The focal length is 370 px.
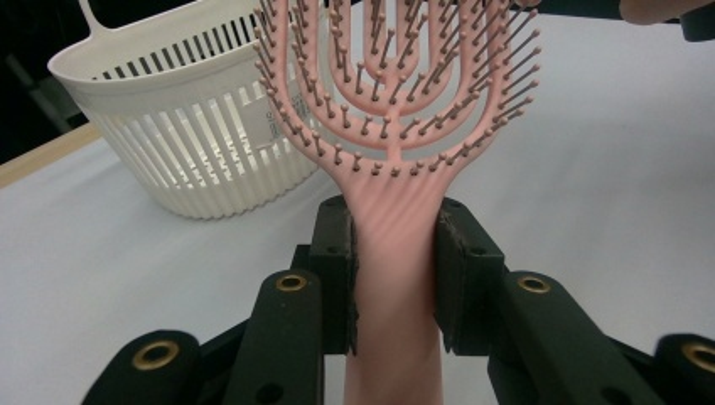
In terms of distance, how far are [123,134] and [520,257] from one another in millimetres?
222

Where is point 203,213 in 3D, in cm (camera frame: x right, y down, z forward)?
(-10.0, 0.7, 23.6)

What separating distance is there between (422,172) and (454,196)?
0.160 meters

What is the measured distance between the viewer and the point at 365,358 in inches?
3.45

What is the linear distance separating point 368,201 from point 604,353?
51mm

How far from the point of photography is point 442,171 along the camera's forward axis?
3.30 inches

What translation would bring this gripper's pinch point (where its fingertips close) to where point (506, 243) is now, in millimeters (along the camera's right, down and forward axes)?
(74, 15, 91)

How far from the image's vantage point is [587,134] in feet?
0.866

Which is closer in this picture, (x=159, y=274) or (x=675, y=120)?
(x=159, y=274)

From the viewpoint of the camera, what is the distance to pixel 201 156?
20.3 centimetres

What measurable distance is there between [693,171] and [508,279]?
0.784 ft

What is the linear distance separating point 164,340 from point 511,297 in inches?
2.40

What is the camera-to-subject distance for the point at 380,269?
87 millimetres

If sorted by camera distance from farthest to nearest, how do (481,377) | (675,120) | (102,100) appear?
1. (675,120)
2. (102,100)
3. (481,377)

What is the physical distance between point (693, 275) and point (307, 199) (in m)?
0.214

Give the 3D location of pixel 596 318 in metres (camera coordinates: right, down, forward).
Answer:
(0.111, 0.054, 0.169)

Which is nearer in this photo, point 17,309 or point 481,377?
point 481,377

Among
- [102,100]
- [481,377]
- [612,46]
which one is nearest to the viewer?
[481,377]

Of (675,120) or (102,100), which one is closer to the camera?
(102,100)

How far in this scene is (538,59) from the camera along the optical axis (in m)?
0.353

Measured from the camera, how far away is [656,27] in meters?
0.368

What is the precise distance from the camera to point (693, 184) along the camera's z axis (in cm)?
21.9

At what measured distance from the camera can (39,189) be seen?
0.963ft

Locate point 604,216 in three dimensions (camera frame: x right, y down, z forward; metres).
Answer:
(0.143, 0.008, 0.210)

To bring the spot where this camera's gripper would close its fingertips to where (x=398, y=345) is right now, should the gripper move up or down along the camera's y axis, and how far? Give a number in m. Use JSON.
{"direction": "down", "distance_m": 0.026}

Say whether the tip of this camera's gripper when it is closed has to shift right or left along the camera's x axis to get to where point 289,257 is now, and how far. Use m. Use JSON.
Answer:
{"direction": "left", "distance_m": 0.050}

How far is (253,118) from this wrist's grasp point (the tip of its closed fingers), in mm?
122
